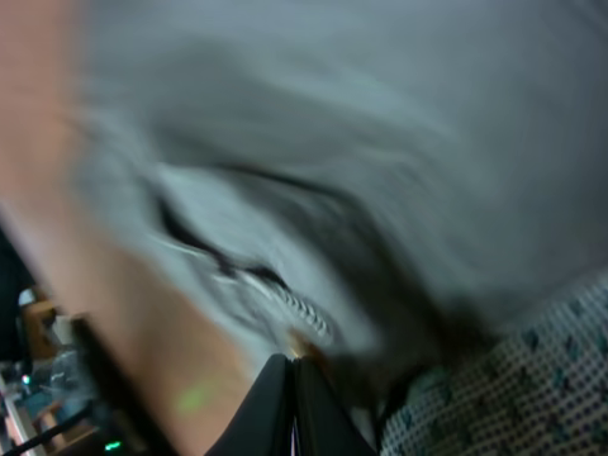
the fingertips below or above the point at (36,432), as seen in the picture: above
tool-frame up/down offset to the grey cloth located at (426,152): 37 mm up
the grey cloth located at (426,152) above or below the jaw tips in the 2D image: above
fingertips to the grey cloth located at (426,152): 85 mm
